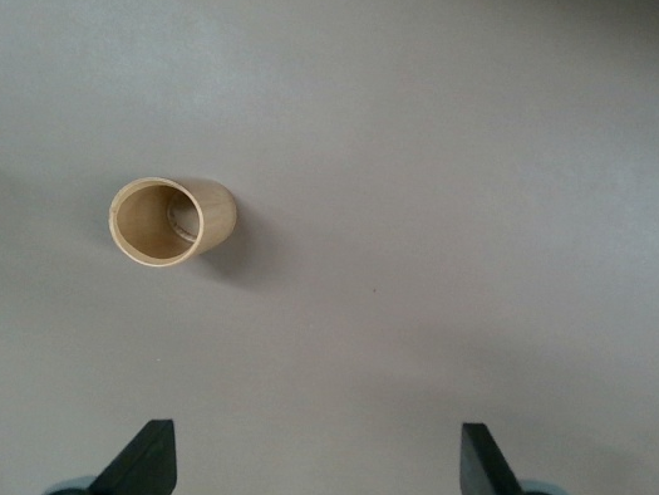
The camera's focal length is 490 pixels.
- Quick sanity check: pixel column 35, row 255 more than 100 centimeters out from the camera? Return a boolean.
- false
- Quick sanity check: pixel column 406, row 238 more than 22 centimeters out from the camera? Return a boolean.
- true
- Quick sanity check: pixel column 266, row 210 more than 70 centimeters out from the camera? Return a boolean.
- false
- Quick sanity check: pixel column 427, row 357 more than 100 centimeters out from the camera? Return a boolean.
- false
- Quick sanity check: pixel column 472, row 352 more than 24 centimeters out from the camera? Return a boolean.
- true
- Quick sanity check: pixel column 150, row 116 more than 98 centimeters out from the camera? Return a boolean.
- false
